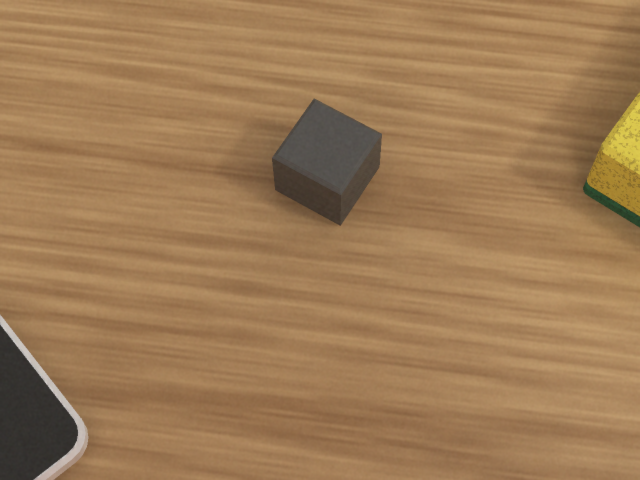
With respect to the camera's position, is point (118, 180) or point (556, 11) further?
point (556, 11)

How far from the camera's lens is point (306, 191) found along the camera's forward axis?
0.41 meters

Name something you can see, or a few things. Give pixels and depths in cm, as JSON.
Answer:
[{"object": "block", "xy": [327, 161], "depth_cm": 39.8}]

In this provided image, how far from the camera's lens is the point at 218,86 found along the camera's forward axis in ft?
1.45

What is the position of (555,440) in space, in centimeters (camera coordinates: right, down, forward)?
(7.7, 6.6, 38.6)

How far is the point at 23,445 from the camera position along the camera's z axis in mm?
379

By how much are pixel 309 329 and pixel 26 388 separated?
0.10 metres

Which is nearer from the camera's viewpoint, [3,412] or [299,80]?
[3,412]

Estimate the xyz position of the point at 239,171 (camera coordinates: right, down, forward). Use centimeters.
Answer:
(-2.9, -2.5, 42.8)

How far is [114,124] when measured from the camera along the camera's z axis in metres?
0.44

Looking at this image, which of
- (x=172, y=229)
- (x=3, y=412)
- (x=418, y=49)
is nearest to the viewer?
(x=3, y=412)

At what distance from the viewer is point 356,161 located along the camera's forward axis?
15.67 inches

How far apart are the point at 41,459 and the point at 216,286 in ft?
0.27

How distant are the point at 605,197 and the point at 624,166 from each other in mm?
26

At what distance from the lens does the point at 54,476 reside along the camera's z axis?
1.245ft

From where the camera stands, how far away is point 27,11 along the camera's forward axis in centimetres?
45.7

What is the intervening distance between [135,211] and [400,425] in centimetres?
12.1

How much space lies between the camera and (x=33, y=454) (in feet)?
1.24
